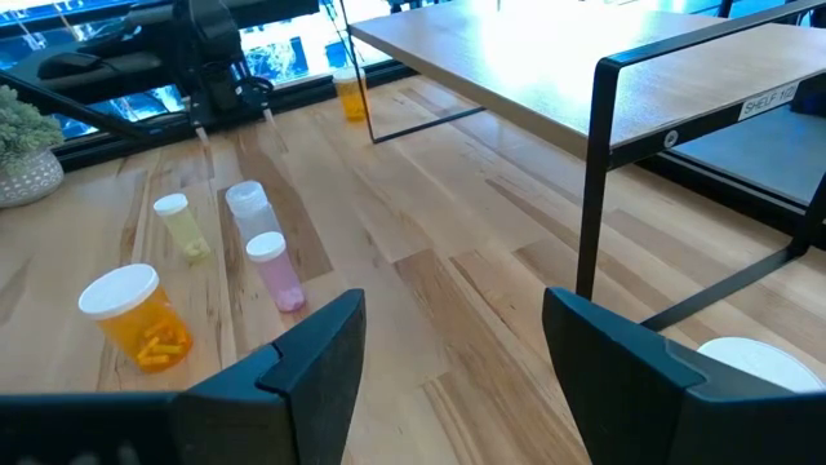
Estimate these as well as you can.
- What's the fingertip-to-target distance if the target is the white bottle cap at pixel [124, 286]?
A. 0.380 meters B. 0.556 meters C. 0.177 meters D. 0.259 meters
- D. 0.259 meters
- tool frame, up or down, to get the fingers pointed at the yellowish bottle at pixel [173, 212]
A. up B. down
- B. down
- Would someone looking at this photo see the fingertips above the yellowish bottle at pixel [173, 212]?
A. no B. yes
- A. no
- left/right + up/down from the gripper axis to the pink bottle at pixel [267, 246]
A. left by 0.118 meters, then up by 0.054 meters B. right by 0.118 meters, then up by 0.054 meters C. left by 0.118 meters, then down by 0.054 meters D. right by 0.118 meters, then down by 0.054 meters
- C. left by 0.118 meters, then down by 0.054 meters
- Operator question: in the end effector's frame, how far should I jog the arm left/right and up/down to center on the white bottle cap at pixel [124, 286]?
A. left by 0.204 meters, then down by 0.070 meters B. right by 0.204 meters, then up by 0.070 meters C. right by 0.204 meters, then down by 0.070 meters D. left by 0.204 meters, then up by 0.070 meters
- A. left by 0.204 meters, then down by 0.070 meters
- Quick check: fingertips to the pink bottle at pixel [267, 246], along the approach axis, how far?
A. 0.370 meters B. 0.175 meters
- B. 0.175 meters
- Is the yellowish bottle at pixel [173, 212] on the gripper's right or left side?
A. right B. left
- B. left
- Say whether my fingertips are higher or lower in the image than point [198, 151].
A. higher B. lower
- B. lower
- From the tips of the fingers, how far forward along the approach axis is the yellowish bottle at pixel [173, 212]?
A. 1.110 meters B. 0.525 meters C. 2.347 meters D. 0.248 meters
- D. 0.248 meters
